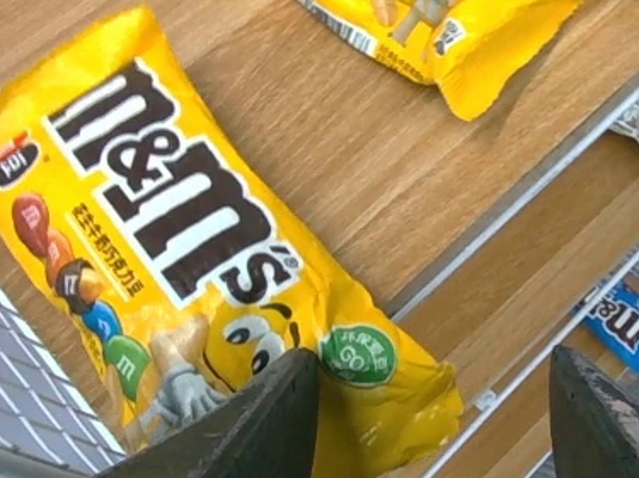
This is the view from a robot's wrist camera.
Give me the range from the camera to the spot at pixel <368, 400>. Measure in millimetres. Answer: ~140 mm
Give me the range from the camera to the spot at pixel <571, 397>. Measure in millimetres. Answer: ~117 mm
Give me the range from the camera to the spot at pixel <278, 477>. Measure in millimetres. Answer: ~113 mm
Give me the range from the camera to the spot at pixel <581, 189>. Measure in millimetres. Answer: ~347 mm
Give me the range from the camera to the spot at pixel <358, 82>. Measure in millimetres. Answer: ~199 mm
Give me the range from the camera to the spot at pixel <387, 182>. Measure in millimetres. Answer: ~182 mm
